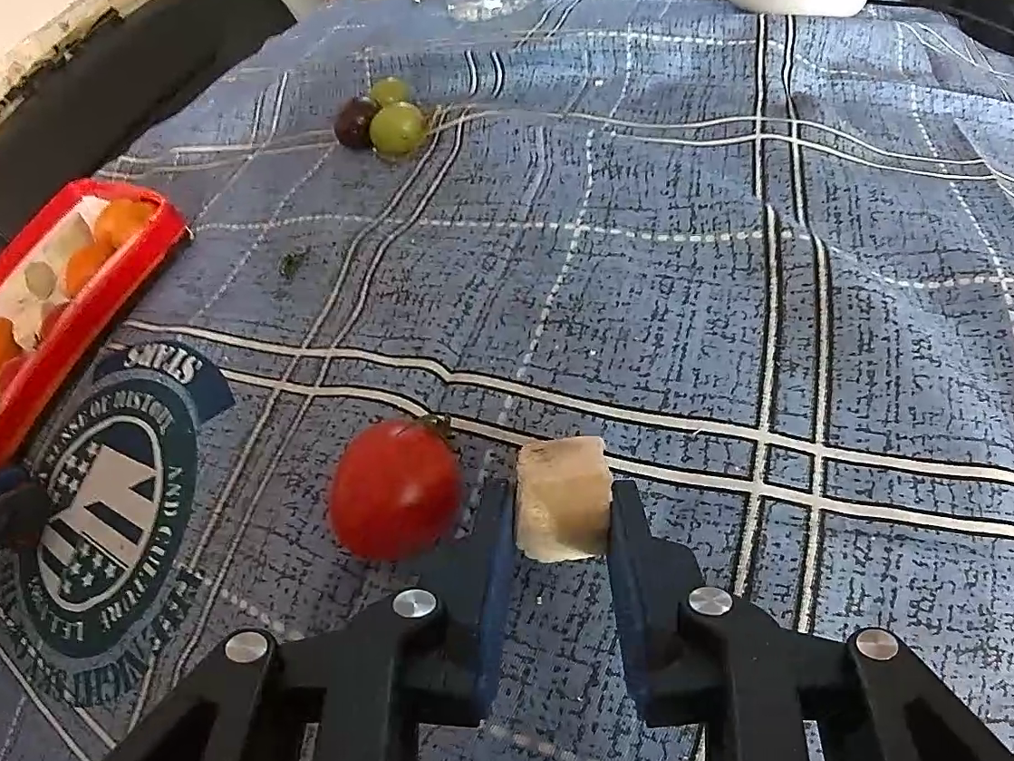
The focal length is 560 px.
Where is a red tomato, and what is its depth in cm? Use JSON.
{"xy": [397, 480], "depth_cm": 11.7}
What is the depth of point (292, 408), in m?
0.168
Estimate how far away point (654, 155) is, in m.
0.215
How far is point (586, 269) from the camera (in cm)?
18.5
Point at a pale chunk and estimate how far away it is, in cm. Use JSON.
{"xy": [564, 480], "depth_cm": 11.6}
